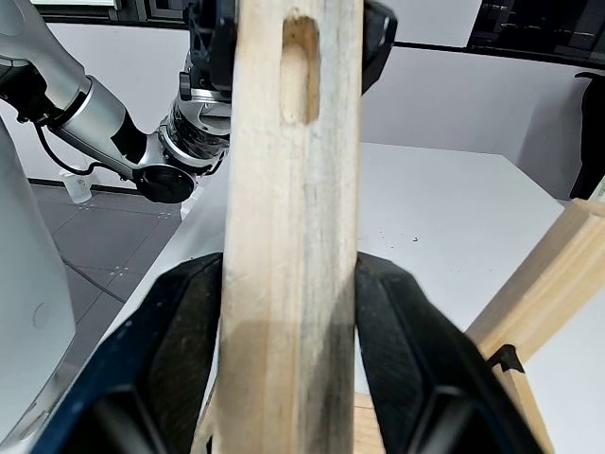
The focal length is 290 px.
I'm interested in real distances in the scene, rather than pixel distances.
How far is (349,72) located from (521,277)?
15.5 centimetres

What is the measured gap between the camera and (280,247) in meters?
0.087

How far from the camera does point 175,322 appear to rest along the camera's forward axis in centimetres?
6.2

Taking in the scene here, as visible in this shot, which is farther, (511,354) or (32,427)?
(32,427)

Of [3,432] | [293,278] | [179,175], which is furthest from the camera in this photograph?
[179,175]

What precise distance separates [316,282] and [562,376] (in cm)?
39.3

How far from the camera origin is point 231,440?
80 mm

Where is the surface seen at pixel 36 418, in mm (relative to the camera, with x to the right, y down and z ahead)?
(-235, 159, 254)

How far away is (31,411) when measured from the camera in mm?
250

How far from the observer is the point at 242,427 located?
0.264 ft

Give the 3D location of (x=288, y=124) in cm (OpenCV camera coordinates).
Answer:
(-0.2, -3.8, 9.0)

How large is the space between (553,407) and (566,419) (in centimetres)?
1.4

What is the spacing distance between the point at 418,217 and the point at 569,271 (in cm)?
41.5

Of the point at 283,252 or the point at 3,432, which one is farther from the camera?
the point at 3,432

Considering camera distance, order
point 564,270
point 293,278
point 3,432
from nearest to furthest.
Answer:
point 293,278, point 564,270, point 3,432

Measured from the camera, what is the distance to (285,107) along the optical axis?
3.59 inches

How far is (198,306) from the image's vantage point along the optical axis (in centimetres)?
7.5

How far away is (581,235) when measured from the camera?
0.451 ft

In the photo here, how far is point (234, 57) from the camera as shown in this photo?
4.03 inches

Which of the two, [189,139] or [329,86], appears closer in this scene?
[329,86]

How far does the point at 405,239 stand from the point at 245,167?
450mm

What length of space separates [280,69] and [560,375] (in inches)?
16.74

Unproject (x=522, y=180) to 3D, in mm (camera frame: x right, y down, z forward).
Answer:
(544, -152, 690)
